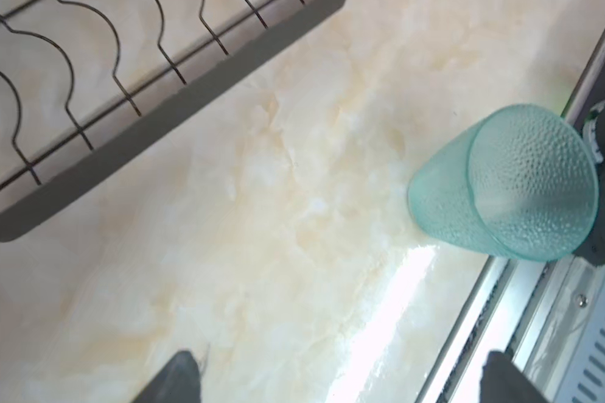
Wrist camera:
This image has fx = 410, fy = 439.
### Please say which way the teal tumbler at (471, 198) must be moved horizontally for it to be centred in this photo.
left

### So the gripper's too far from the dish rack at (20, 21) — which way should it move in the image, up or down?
up

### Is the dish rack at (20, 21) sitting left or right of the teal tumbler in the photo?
left

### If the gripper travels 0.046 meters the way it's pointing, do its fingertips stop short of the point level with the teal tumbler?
yes

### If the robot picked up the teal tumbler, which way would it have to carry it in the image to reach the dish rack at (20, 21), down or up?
up

